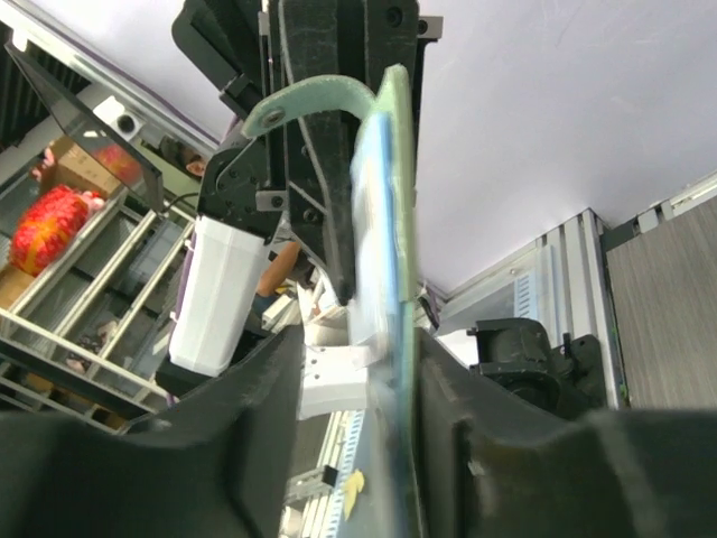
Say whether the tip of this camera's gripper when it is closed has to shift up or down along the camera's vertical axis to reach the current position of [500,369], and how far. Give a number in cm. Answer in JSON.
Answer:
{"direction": "down", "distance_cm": 6.5}

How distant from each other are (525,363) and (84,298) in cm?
379.1

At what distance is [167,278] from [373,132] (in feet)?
13.69

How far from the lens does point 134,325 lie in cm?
370.4

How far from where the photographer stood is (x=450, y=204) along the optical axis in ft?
2.35

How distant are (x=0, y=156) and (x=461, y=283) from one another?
4297 millimetres

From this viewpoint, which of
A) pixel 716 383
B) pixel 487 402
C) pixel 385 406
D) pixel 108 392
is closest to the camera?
pixel 487 402

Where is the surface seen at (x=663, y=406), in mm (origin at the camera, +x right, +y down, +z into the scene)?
(276, 124, 431)

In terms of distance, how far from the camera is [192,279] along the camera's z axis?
0.38 metres

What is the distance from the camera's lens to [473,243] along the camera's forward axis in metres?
0.76

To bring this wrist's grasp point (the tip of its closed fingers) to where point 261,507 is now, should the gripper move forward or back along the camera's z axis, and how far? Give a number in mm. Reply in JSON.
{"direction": "back", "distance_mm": 61}

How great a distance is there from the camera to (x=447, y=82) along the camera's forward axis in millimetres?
585

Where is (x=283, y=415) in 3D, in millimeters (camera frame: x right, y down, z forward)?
(-17, 34, 113)

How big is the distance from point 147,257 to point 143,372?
97.2 cm

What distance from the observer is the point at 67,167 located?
369.0cm

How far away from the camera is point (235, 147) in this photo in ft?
1.01

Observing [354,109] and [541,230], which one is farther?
[541,230]

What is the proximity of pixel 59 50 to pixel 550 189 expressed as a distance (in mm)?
681

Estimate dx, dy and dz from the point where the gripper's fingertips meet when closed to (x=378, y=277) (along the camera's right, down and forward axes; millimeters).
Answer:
(7, -18, -24)

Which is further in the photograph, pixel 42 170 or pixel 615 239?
pixel 42 170

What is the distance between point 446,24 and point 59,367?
3694 millimetres

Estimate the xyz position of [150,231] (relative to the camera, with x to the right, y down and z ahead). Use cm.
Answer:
(-174.5, -31.5, 408.0)

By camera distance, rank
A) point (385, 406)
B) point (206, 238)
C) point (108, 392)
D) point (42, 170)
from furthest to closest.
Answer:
point (42, 170), point (108, 392), point (206, 238), point (385, 406)

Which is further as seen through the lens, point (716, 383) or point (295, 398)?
point (716, 383)

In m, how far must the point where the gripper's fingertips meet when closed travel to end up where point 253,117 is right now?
0.08

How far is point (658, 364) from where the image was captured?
1.489 ft

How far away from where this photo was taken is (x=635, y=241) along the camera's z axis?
563 mm
